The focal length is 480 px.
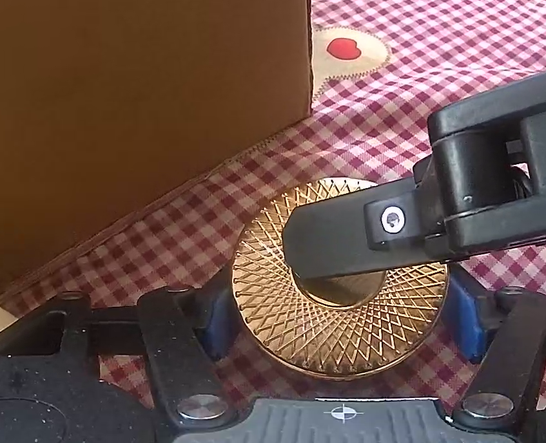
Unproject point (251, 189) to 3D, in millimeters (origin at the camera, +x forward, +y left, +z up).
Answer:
(186, 8, 12)

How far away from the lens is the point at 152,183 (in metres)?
0.177

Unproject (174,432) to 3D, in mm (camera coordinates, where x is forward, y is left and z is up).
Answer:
(64, 15, -31)

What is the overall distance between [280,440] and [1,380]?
0.150 feet

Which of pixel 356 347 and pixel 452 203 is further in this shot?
pixel 356 347

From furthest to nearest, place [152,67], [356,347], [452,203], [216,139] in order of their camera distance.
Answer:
[216,139], [152,67], [356,347], [452,203]

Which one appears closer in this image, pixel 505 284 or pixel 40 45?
pixel 40 45

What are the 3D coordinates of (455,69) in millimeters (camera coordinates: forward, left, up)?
(205, -84, 70)

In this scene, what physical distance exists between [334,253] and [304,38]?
94 millimetres

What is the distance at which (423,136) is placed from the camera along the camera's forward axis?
7.53 inches

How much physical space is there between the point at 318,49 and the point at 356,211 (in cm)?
14.8

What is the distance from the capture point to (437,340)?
0.493 feet

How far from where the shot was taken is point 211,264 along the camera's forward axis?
0.173 meters

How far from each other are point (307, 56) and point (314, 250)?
0.094 meters

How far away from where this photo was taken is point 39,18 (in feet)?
0.339

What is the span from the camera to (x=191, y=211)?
0.184m

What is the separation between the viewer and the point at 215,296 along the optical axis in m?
0.115

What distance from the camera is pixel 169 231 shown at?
0.181m

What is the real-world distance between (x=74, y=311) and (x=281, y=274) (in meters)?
0.051

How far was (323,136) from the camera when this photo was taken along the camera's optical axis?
19.6cm

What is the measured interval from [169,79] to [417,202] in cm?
9.3

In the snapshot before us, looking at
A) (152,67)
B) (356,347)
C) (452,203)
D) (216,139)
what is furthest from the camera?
(216,139)
